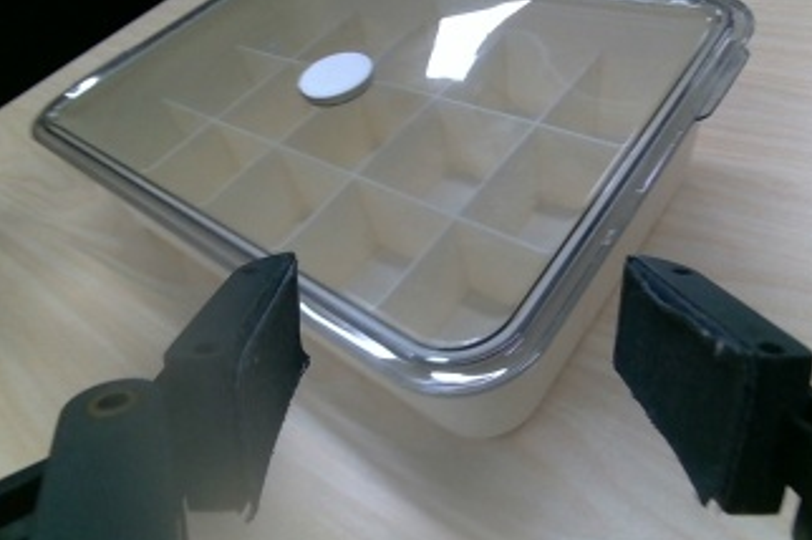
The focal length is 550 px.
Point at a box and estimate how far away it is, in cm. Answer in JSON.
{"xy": [470, 382], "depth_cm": 14.1}
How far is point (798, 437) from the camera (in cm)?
6.8
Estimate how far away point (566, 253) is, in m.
0.158
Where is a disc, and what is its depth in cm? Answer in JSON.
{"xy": [336, 76], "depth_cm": 24.5}
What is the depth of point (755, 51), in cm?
32.0
